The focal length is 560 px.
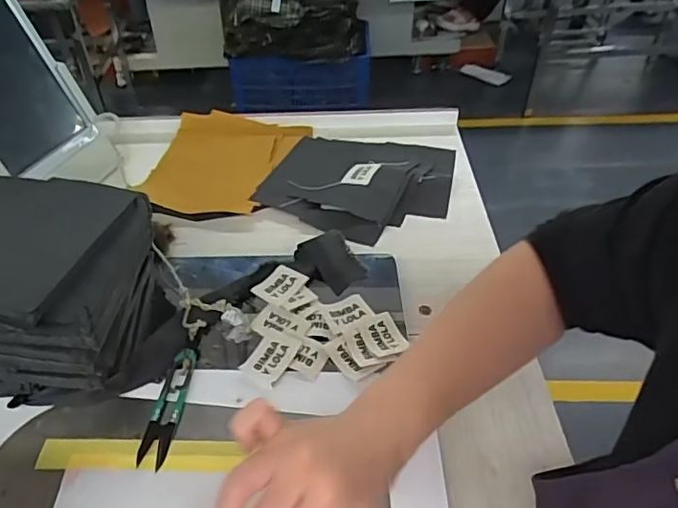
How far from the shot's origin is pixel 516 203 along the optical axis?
7.055 ft

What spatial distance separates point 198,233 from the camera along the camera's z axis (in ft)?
2.000

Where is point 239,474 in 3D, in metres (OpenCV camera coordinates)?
(-0.053, 0.118, 0.290)

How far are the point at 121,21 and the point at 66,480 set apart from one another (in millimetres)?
2653

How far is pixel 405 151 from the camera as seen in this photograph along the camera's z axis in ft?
2.449

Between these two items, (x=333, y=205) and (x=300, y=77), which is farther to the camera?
(x=300, y=77)

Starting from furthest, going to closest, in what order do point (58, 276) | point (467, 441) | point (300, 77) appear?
point (300, 77), point (467, 441), point (58, 276)

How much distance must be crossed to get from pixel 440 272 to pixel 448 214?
0.299 feet

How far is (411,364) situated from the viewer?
372mm

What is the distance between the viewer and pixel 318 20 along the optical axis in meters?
2.274

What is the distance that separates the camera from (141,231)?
19.11 inches

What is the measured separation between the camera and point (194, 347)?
474 mm

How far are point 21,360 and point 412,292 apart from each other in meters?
0.361

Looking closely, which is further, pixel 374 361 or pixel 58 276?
pixel 374 361

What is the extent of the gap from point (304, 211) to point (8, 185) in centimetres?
30.3

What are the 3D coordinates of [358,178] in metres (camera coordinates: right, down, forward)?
(0.023, -0.092, 0.681)

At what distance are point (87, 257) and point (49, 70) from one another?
0.341 meters

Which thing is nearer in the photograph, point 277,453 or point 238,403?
point 277,453

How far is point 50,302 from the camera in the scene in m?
0.377

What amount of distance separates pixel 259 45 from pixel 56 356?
1894 mm

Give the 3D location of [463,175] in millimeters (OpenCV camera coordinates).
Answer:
(156, -100, 726)

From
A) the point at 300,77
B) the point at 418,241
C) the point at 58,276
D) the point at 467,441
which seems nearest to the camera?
the point at 58,276

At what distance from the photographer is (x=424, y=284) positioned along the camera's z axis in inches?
22.97
